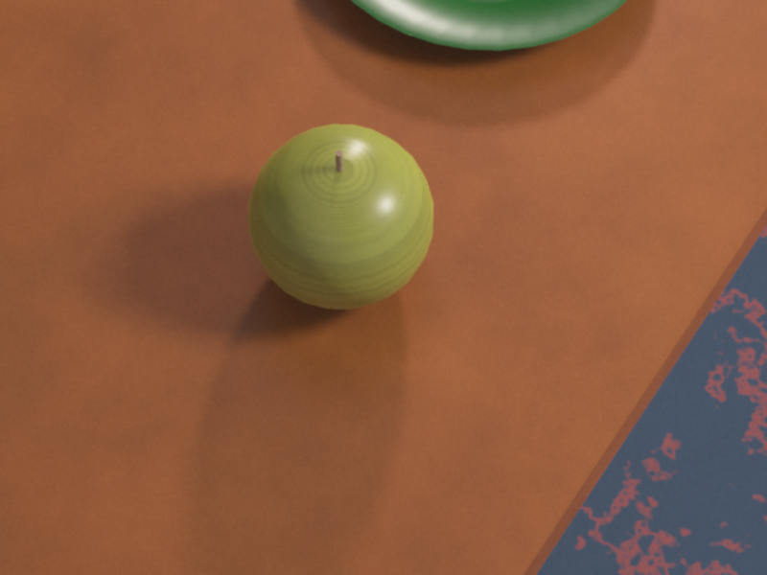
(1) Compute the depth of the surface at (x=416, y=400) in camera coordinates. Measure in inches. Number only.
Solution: 27.9
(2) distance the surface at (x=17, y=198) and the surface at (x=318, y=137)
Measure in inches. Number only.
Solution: 5.4
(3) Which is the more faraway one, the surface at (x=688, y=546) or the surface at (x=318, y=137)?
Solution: surface at (x=688, y=546)
